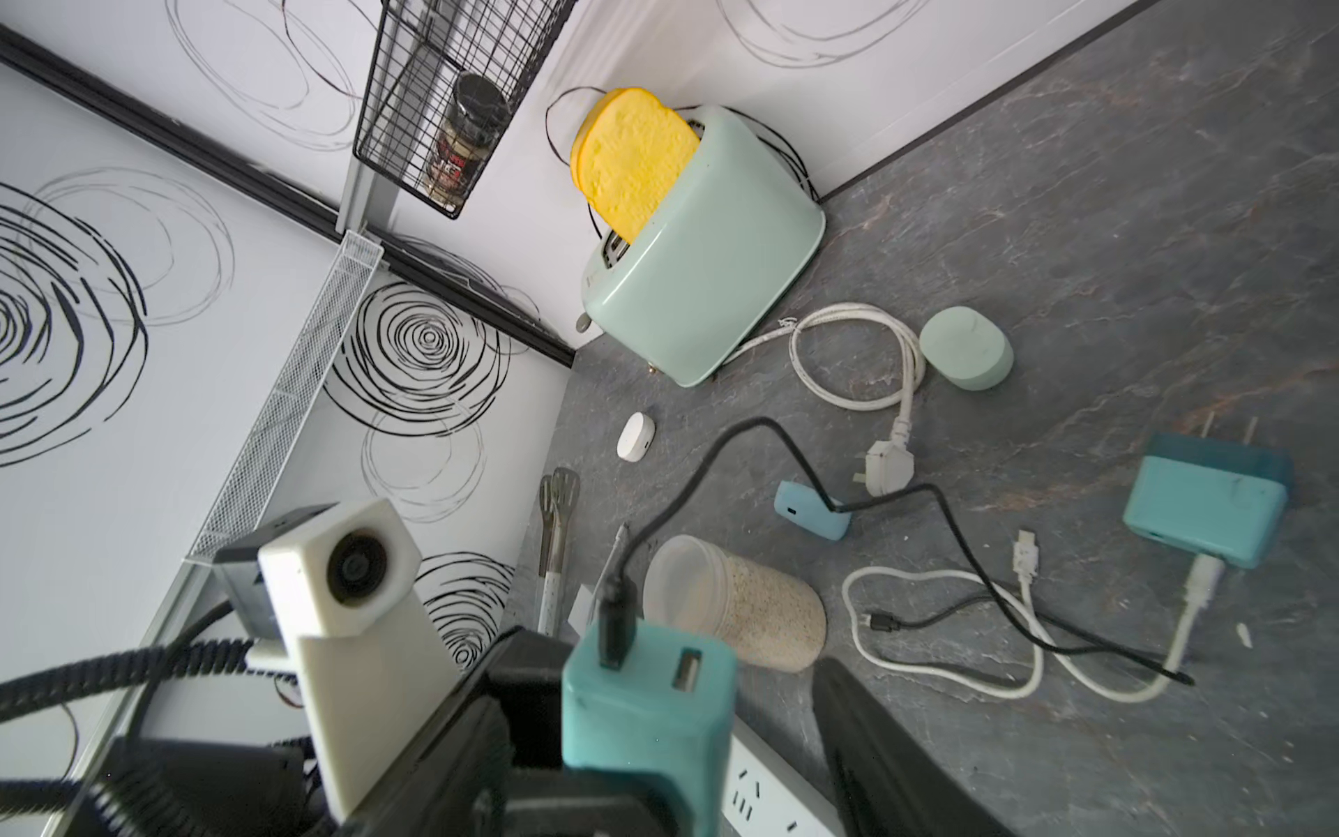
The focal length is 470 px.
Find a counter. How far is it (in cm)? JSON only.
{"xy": [1086, 217], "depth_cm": 33.9}
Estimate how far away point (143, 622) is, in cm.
57.7
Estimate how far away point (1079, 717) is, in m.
0.235
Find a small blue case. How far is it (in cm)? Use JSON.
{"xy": [810, 510], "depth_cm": 37.8}
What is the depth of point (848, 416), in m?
0.412
